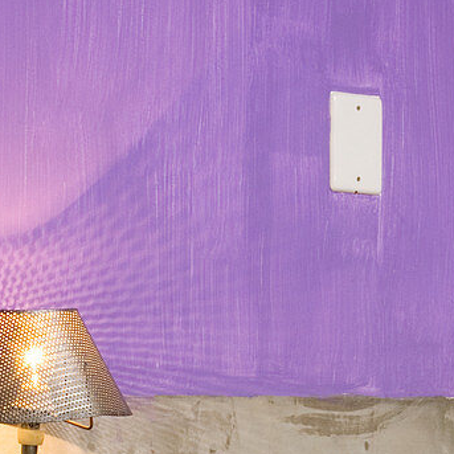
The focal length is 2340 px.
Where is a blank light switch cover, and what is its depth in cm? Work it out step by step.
Location: (356, 143)
Endpoints: (354, 94), (358, 193)
Apparent size = √((358 − 354)² + (193 − 94)²) = 99 px
Actual size ≈ 11.7 cm
Depth = focal length × actual size / apparent size = 2340 × 11.7 / 99 = 276.5 cm
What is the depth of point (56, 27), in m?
2.52
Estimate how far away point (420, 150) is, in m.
2.85
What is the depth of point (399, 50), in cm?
282.0
